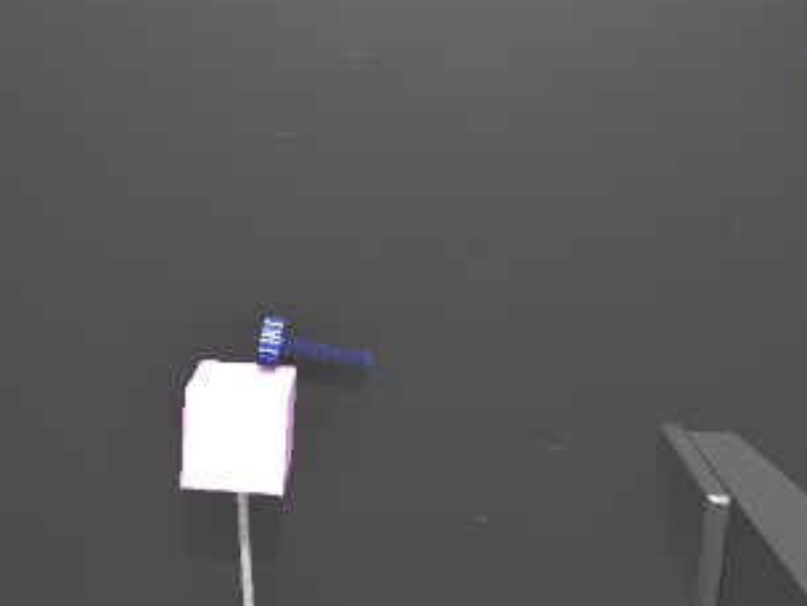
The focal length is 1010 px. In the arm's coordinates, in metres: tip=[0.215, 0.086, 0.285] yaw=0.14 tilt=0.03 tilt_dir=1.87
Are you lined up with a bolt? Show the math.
Bolt: pixel (302, 347)
Going straight down, the gripper lands at: (353, 159)
Offset right in the picture ~ -0.018 m
Offset up in the picture ~ -0.074 m
Picture right, in the arm's axes = (cos(yaw), sin(yaw)) = (cos(0.14), sin(0.14)) = (0.990, 0.140)
Picture up, in the arm's axes = (-sin(yaw), cos(yaw)) = (-0.140, 0.990)
Move = offset right * picture right + offset up * picture up = -0.018 * (0.990, 0.140) + (-0.074) * (-0.140, 0.990) = (-0.007, -0.076) m
New position = tip + move = (0.215, 0.086) + (-0.007, -0.076) = (0.208, 0.010) m
Length of the move = sqrt((-0.007)**2 + (-0.076)**2) = 0.076 m
Lined up (within 0.02 m)? 0.076 >= 0.02, so no
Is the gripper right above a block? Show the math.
Block: pixel (239, 427)
Going straight down, the gripper lands at: (353, 159)
Offset right in the picture ~ -0.038 m
Offset up in the picture ~ -0.098 m
Picture right, in the arm's axes = (cos(yaw), sin(yaw)) = (cos(0.14), sin(0.14)) = (0.990, 0.140)
Picture up, in the arm's axes = (-sin(yaw), cos(yaw)) = (-0.140, 0.990)
Move = offset right * picture right + offset up * picture up = -0.038 * (0.990, 0.140) + (-0.098) * (-0.140, 0.990) = (-0.024, -0.102) m
New position = tip + move = (0.215, 0.086) + (-0.024, -0.102) = (0.191, -0.016) m
Length of the move = sqrt((-0.024)**2 + (-0.102)**2) = 0.105 m
Lined up (within 0.02 m)? 0.105 >= 0.02, so no
